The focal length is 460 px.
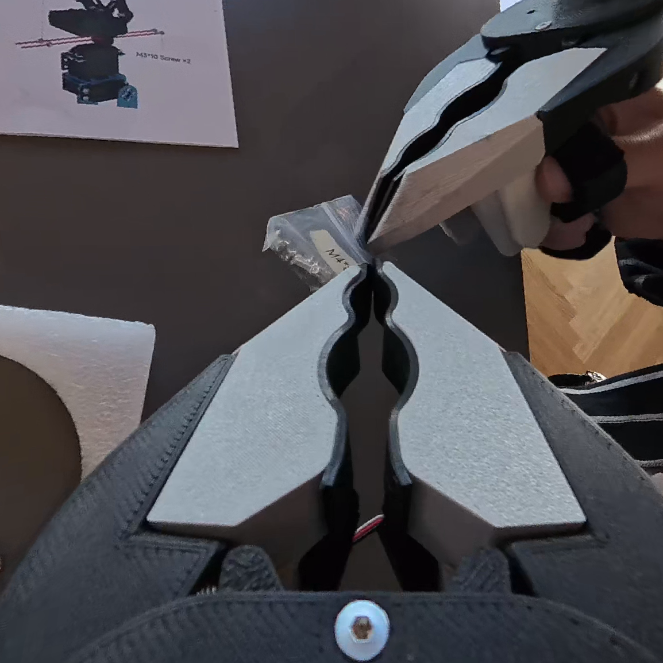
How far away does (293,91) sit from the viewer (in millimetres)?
231

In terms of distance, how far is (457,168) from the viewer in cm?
13.7

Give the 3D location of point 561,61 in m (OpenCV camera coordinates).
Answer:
(0.080, -0.094, 0.147)

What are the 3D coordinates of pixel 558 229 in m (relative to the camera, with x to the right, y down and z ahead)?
(0.103, -0.047, 0.197)

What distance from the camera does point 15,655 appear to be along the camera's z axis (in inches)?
2.27

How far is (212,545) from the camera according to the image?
0.066 m

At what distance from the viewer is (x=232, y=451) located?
78mm

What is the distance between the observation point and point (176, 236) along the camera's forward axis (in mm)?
196

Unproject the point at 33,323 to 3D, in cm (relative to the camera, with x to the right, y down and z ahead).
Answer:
(-9.6, -0.4, 16.3)

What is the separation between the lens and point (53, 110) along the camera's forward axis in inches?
7.76

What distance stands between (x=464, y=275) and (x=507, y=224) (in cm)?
6.4

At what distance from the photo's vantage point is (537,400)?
82mm

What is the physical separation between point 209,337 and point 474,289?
5.01 inches

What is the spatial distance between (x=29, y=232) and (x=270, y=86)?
0.417 ft

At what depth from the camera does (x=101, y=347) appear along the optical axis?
166mm
